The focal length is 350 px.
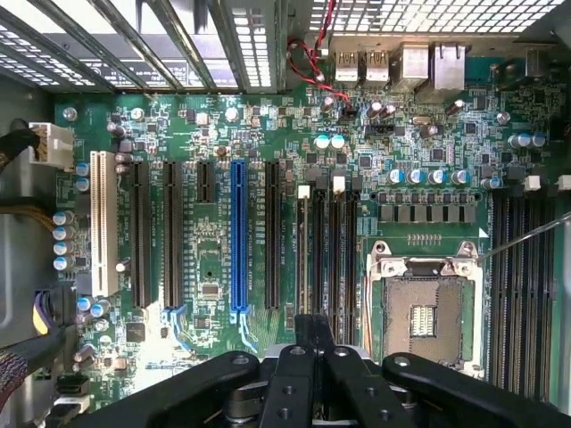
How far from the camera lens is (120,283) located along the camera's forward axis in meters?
0.220

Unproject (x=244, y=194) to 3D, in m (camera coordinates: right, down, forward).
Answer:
(-0.025, -0.014, 0.213)

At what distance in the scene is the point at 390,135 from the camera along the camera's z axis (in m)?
0.219

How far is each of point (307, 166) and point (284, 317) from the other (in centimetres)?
9.7

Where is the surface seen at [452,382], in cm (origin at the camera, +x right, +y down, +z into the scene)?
(4.3, 4.2, 8.9)

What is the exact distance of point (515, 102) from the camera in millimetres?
220

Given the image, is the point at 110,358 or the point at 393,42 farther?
the point at 110,358

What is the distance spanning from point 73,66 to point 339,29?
137 mm

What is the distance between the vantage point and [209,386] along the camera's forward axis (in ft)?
0.287

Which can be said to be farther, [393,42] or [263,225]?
[263,225]

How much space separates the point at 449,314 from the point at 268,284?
0.383 ft

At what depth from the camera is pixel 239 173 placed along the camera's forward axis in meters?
0.214

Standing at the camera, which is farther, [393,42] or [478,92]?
[478,92]

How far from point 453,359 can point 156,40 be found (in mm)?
246

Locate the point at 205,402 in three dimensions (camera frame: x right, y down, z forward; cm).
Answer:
(-2.0, 4.6, 8.7)

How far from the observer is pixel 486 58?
8.09 inches

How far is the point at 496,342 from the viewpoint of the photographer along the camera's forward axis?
223 millimetres

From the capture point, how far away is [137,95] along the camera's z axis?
0.217m

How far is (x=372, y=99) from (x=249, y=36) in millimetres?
101

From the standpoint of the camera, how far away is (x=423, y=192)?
0.221 meters

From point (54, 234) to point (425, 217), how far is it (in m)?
0.226
